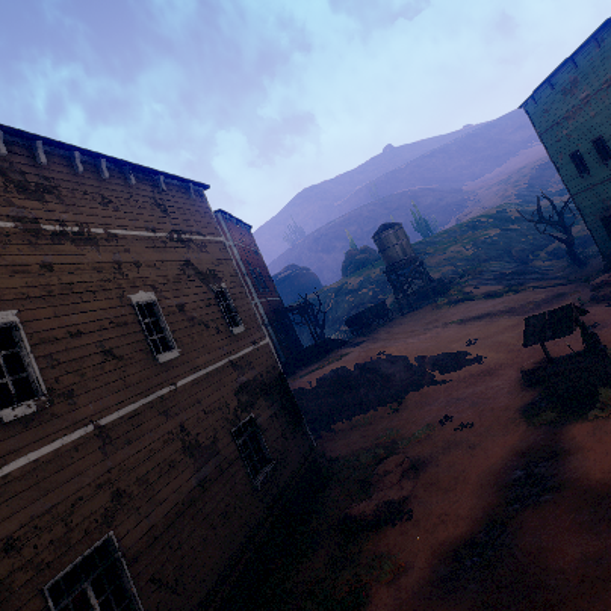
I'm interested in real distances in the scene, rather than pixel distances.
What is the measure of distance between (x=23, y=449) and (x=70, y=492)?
3.39 ft

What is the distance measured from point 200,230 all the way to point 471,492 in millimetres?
11079

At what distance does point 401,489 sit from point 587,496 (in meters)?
5.09

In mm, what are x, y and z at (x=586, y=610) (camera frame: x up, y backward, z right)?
(-4079, -6893, 3835)

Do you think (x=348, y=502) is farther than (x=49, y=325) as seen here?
Yes

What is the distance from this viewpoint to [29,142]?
10.5 metres

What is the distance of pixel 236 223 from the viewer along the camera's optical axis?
34.2m

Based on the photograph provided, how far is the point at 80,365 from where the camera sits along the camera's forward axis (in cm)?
956

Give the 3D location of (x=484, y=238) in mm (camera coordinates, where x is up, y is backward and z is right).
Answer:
(7201, -48953, 18859)

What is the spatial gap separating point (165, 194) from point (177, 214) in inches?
27.7

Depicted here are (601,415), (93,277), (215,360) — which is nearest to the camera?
(93,277)

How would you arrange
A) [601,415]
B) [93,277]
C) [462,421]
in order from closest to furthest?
[93,277] → [601,415] → [462,421]

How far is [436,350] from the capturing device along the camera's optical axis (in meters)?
22.9

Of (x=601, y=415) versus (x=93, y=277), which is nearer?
(x=93, y=277)

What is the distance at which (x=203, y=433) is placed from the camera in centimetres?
1215

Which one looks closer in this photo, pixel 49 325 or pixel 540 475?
pixel 49 325

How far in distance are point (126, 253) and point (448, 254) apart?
40.9 metres

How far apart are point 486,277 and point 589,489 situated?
30.5m

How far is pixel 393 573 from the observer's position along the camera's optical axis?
9842mm

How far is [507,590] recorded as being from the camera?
315 inches

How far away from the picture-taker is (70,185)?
1124 centimetres

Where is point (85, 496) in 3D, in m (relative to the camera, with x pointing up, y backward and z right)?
(-3.02, -8.64, -3.53)

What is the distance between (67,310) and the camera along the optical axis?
976 cm
